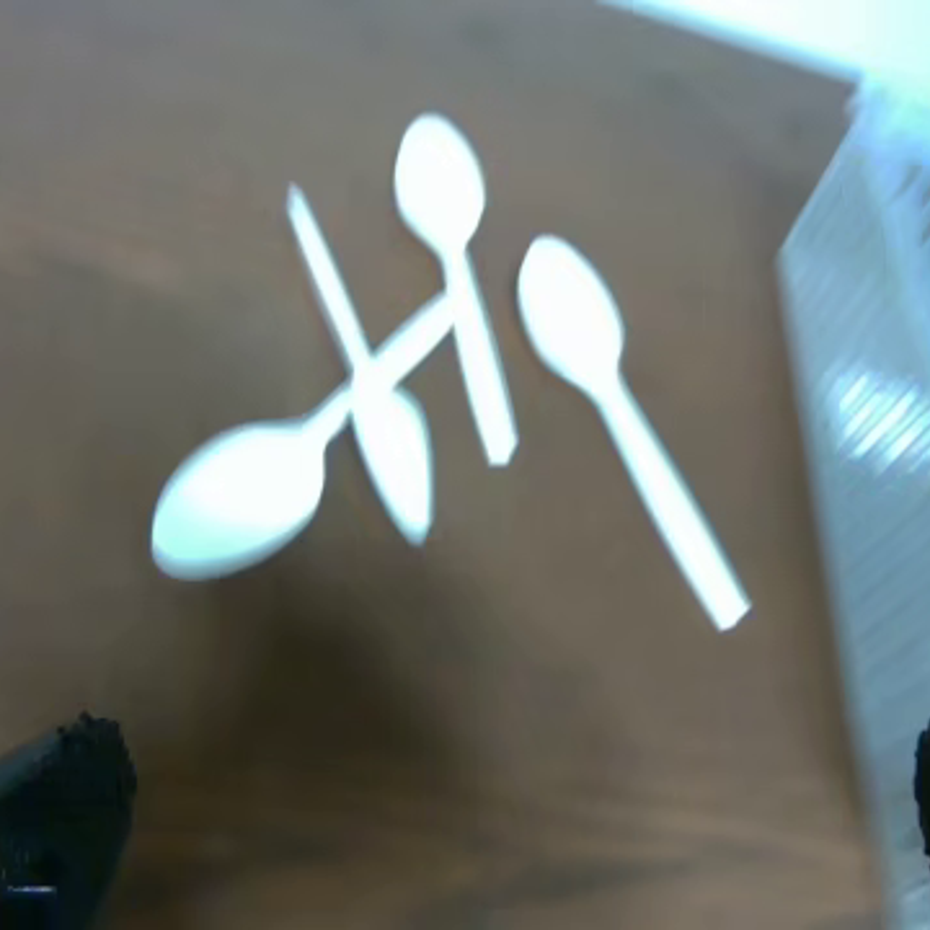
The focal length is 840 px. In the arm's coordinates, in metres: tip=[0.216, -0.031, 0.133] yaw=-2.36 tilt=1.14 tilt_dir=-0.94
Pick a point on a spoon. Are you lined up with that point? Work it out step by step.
Spoon: at (569, 311)
Spot straight below the gripper: below the image
Offset right in the image ≈ 0.065 m
Offset up in the image ≈ 0.234 m
Image right, in the arm's axes = (cos(yaw), sin(yaw)) = (cos(-2.36), sin(-2.36)) = (-0.710, -0.704)
Image up, in the arm's axes = (-sin(yaw), cos(yaw)) = (0.704, -0.710)
Move = offset right × image right + offset up × image up = 0.065 × (-0.710, -0.704) + 0.234 × (0.704, -0.710) = (0.119, -0.212) m
Goal = tip + move = (0.216, -0.031) + (0.119, -0.212) = (0.335, -0.243) m
Length of the move = √(0.119² + (-0.212)²) = 0.243 m
Lined up (within 0.02 m)? 0.243 ≥ 0.02, so no
